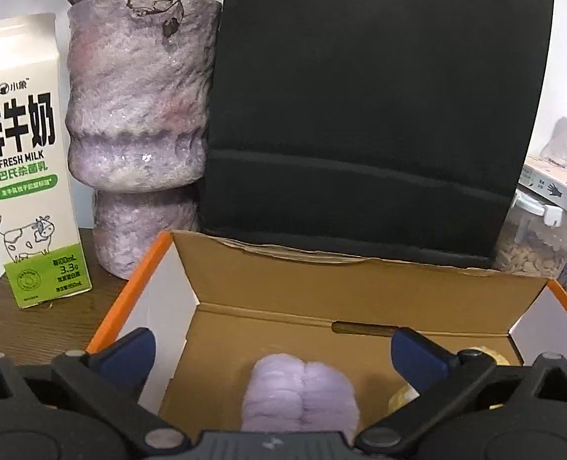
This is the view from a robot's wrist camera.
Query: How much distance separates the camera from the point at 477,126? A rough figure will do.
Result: 0.24 m
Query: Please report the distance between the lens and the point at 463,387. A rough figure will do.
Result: 0.07 m
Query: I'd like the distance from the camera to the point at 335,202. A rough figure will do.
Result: 0.28 m
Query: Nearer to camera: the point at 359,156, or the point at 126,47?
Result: the point at 126,47
